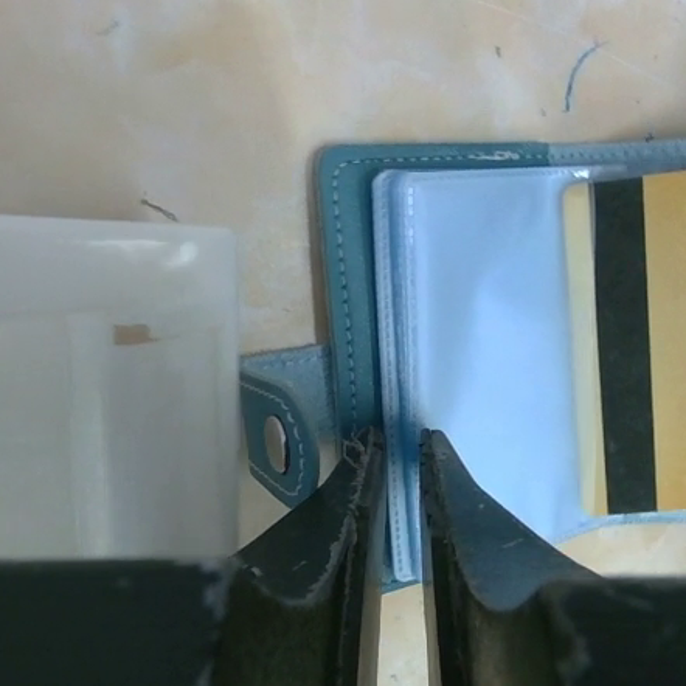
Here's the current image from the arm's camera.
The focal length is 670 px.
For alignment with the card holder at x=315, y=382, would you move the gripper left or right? left
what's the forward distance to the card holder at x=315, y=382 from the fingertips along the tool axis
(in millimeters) 9 mm
